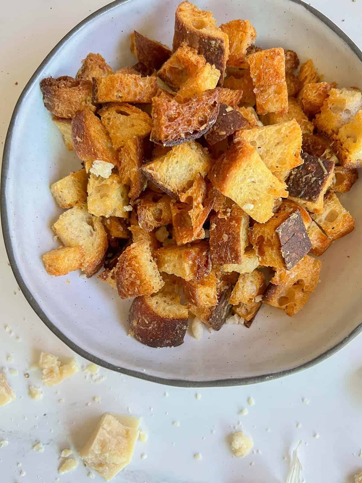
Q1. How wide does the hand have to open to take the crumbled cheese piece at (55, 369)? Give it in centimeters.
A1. 1.5 centimeters

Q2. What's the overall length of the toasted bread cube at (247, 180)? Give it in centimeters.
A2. 3.4 centimeters

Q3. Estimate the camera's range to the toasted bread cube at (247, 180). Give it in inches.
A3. 9.8 inches

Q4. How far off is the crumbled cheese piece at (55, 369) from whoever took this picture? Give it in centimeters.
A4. 30.7 centimeters

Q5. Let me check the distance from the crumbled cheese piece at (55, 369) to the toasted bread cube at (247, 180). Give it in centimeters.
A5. 14.6 centimeters

